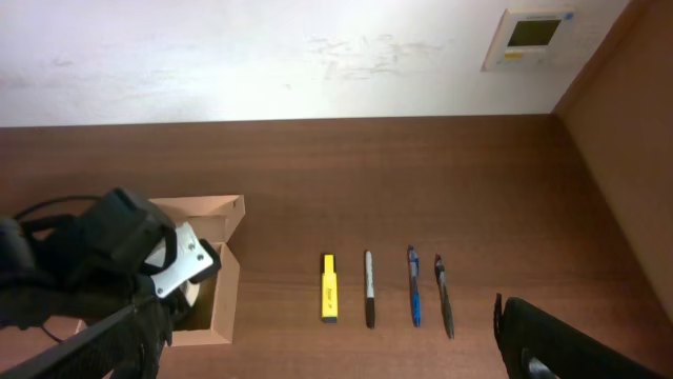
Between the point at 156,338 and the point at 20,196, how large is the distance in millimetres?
880

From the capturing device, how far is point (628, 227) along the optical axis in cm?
64.3

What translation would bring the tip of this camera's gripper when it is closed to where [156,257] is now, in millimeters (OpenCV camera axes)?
(-197, 42, 283)

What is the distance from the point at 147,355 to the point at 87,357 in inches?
0.87

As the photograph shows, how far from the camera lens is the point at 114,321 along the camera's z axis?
0.074 meters

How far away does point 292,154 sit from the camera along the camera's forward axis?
2.518 feet

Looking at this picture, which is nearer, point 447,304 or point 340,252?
point 447,304

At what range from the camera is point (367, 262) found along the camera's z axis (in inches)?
24.25

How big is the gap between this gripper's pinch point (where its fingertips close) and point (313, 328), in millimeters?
505

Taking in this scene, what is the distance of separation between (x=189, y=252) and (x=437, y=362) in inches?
16.00

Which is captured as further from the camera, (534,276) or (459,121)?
(459,121)

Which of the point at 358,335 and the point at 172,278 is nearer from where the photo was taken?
the point at 172,278

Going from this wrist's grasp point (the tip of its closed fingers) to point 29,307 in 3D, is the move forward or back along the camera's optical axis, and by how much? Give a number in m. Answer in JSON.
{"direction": "forward", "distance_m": 0.159}

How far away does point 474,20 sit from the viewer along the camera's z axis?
634mm

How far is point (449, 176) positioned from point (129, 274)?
60.9 cm

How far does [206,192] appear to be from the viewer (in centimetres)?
71.5

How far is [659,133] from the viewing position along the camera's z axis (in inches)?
22.78

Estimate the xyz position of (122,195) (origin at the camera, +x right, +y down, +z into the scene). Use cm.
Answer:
(-19.6, 0.6, 31.4)

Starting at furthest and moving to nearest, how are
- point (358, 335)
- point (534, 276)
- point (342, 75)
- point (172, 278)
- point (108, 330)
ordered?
point (342, 75), point (534, 276), point (358, 335), point (172, 278), point (108, 330)

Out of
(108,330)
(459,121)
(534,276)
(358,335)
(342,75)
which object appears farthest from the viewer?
(459,121)

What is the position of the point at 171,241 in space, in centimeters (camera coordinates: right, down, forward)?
(-17.4, 5.7, 36.6)

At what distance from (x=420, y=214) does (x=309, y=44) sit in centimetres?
39.8

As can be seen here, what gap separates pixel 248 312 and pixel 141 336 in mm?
533

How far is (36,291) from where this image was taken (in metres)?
0.254

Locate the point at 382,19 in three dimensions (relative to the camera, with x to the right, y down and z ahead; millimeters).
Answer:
(90, -313, 630)

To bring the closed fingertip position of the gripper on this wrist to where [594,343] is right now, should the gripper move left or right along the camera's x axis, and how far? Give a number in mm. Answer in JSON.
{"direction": "right", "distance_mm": 52}

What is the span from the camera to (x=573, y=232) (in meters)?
0.650
